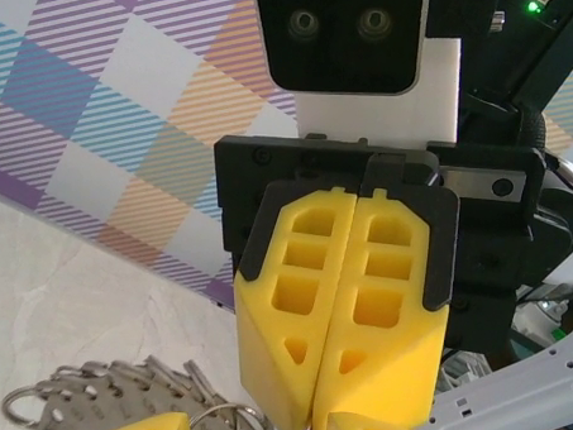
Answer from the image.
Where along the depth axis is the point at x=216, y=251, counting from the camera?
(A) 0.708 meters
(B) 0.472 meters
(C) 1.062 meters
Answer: A
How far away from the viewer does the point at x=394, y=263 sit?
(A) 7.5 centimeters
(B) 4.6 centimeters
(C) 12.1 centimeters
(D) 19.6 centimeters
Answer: C
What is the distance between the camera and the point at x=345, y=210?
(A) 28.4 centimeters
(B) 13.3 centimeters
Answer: B
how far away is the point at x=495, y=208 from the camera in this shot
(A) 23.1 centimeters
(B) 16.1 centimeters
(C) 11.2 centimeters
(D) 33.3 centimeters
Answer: B
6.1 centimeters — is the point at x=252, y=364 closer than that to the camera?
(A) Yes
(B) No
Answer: B
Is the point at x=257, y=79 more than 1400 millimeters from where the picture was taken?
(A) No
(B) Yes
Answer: A
